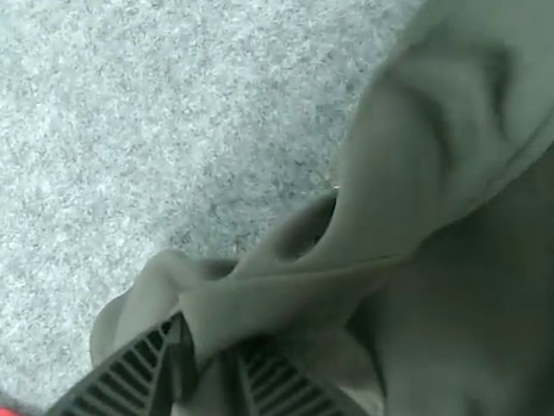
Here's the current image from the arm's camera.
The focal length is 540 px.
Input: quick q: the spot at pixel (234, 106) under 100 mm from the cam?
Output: no
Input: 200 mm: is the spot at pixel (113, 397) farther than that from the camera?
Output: no
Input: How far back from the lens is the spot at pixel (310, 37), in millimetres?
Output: approx. 239 mm
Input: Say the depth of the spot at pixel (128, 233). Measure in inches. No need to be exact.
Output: approx. 10 in
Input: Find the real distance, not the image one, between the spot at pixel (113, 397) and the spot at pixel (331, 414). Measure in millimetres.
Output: approx. 40 mm
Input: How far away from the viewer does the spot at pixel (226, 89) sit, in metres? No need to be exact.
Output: approx. 0.24 m
